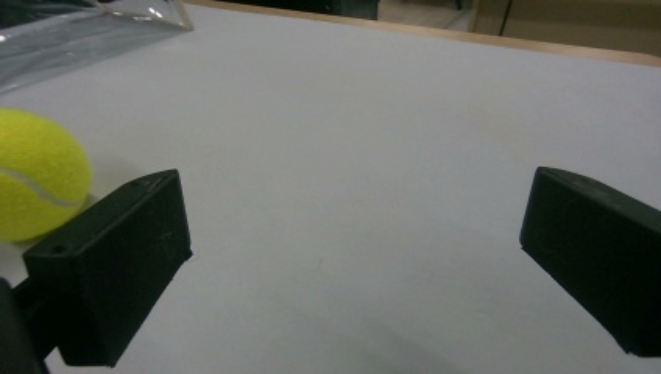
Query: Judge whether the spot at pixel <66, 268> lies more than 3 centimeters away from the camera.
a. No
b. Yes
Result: b
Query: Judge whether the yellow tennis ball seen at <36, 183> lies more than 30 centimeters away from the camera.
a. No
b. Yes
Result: a
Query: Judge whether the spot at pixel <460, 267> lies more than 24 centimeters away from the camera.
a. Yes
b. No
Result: b
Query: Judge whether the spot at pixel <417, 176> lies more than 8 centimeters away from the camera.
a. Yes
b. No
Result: a
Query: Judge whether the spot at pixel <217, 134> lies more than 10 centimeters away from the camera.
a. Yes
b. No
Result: a
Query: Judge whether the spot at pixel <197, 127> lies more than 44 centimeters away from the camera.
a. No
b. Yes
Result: a
